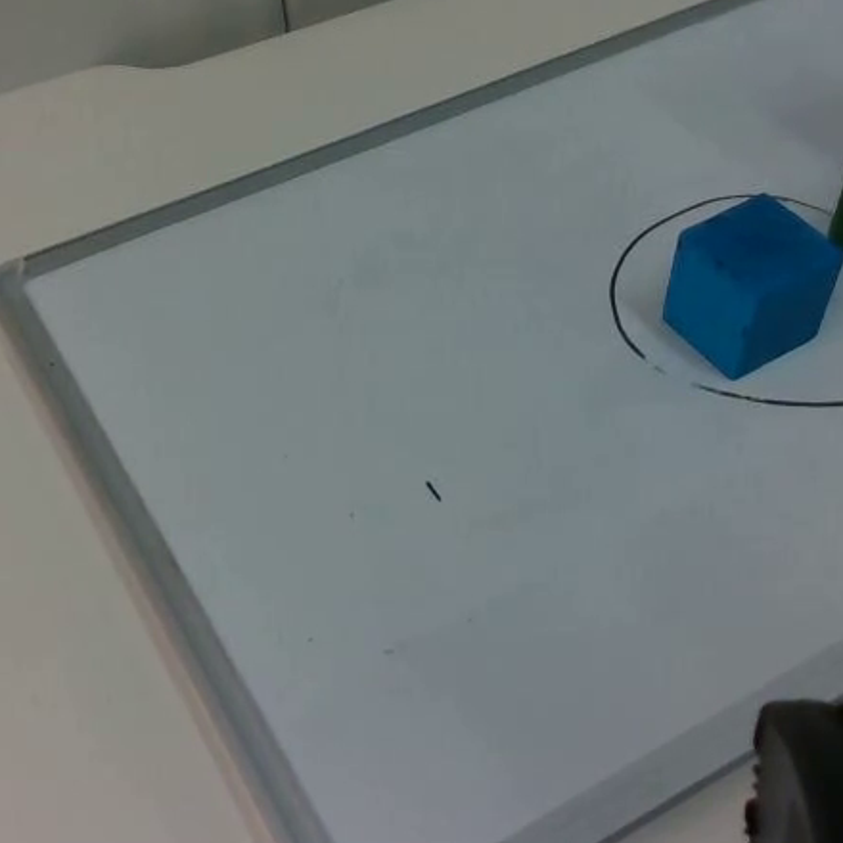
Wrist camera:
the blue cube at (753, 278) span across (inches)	3.0
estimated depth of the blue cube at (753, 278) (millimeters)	483
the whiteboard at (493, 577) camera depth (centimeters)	45.8
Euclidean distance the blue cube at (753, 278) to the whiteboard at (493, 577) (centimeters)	16.4
